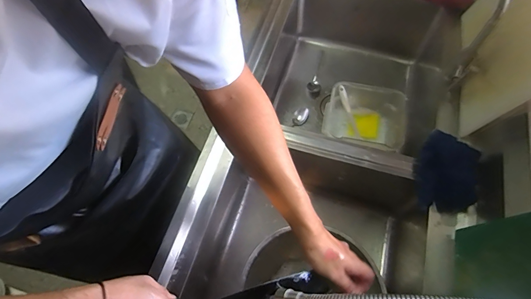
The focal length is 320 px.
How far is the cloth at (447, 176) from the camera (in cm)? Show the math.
Edge pixels: (439, 129), (439, 212)
Actual size ≈ 16.6 cm
Size in the image = 212 − 129 = 83 px
Distance from the camera = focal length × actual size / size in the image = 320 × 16.6 / 83 = 64.0 cm
